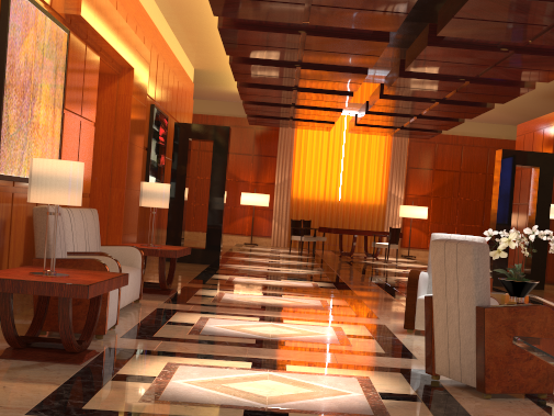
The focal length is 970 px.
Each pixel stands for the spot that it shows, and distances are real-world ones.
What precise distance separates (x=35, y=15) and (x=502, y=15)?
4.85m

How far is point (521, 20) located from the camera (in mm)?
10296

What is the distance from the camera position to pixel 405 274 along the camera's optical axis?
749 inches

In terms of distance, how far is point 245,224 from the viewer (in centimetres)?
2904

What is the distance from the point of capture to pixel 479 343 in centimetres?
590

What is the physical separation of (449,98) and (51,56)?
992 centimetres

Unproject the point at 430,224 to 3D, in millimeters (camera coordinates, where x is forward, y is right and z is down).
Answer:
(29037, 4618, 495)

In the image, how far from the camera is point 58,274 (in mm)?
6251

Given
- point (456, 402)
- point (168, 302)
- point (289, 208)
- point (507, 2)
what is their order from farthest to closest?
point (289, 208)
point (168, 302)
point (507, 2)
point (456, 402)

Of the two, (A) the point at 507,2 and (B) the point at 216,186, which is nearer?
(A) the point at 507,2

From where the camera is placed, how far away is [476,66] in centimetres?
1349

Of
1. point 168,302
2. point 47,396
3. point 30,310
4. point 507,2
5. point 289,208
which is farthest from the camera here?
point 289,208

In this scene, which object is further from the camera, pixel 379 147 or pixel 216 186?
pixel 379 147

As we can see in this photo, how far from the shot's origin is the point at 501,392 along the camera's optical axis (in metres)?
5.90

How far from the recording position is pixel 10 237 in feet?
25.9

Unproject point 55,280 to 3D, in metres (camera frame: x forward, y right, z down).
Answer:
(5.95, -1.34, 0.44)

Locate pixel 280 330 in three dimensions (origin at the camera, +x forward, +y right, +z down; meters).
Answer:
(8.61, 0.03, 1.09)

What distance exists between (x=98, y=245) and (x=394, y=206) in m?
19.9

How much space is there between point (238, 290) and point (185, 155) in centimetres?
543

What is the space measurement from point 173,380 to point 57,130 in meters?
3.90

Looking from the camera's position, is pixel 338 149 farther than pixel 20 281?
Yes

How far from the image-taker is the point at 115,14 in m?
11.0

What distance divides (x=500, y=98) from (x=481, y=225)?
12.9 m
